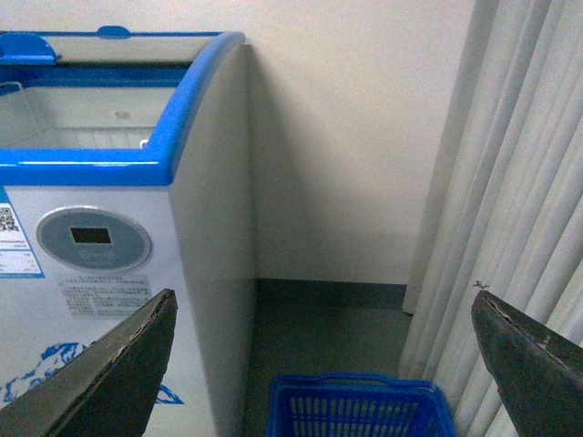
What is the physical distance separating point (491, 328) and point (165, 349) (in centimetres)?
8.3

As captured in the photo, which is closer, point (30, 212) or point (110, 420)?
point (110, 420)

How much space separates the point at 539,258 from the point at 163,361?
494mm

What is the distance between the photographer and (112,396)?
71 mm

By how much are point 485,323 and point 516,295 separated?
48.3cm

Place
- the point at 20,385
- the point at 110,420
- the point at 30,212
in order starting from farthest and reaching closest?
the point at 20,385, the point at 30,212, the point at 110,420

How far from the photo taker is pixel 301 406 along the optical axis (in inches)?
29.29

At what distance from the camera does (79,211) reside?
0.34 m

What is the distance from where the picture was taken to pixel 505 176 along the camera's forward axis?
1.778 feet

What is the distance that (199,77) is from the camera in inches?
17.88

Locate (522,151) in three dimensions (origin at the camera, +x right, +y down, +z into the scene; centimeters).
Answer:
(31.9, -9.9, 49.7)

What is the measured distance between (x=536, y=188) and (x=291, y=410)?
1.999ft

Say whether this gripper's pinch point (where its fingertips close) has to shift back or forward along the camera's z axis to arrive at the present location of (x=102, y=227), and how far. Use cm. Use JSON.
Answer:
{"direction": "forward", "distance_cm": 24.9}

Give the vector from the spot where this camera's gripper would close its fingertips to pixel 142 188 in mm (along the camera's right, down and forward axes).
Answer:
(-143, -54, 227)

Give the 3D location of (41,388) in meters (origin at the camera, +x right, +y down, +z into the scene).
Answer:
(-0.045, 0.030, 0.064)

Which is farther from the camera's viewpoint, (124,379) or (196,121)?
(196,121)

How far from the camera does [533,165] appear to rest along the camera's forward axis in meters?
0.46

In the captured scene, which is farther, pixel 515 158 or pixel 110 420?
pixel 515 158

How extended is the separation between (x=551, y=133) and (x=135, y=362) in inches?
20.29

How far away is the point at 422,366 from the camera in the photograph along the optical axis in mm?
866

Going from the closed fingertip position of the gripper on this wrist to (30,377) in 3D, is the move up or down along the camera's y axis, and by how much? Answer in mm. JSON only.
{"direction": "down", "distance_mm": 186}

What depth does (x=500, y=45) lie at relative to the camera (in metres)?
0.54

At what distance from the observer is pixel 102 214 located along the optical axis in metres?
0.34

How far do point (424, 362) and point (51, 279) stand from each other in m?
0.79

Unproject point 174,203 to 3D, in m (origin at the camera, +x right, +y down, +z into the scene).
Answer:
(-0.111, -0.018, 0.342)

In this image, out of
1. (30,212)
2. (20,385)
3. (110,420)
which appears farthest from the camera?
(20,385)

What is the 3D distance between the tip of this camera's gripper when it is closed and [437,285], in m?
0.73
